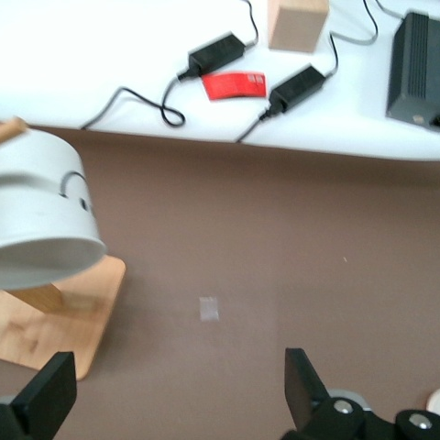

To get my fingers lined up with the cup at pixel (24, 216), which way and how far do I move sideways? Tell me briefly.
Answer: About 0.097 metres left, I think.
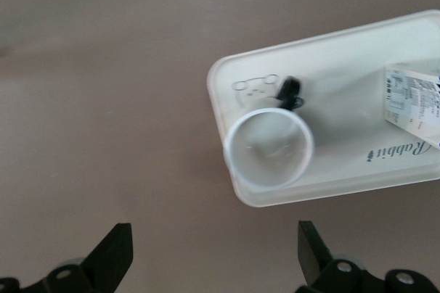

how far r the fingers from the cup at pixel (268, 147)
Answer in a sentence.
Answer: It's 0.239 metres.
